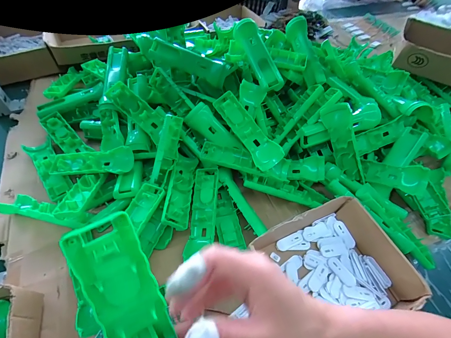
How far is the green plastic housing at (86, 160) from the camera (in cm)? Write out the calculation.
Endpoints: (51, 161), (134, 159)
Real size ≈ 15.1 cm
Size in the image = sqrt((134 - 51)^2 + (161 - 159)^2) = 83 px
Focal length ≈ 250 px
Distance = focal length * real size / size in the image = 250 * 15.1 / 83 = 45.5 cm
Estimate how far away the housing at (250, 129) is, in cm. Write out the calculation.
Endpoints: (216, 99), (275, 165)
Real size ≈ 15.8 cm
Size in the image = sqrt((275 - 216)^2 + (165 - 99)^2) = 89 px
Distance = focal length * real size / size in the image = 250 * 15.8 / 89 = 44.4 cm
